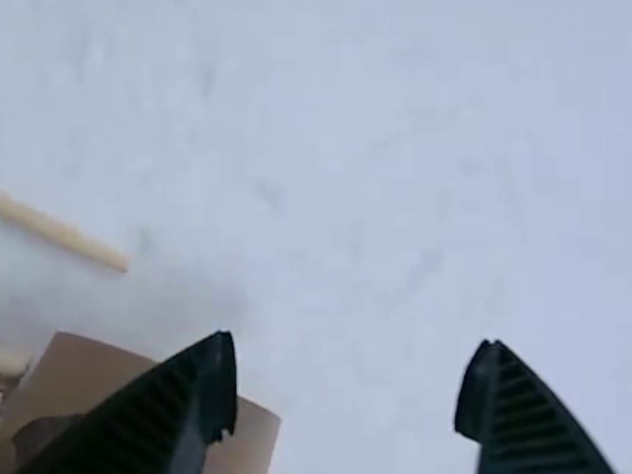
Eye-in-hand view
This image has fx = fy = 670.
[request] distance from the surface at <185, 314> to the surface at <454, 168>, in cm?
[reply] ~8.7cm
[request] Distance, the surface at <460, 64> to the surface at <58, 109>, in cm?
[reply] ~11.4cm
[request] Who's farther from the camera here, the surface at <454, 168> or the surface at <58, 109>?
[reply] the surface at <454, 168>
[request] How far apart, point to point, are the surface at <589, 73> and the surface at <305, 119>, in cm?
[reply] ~9.0cm
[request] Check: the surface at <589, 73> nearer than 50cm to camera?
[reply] yes
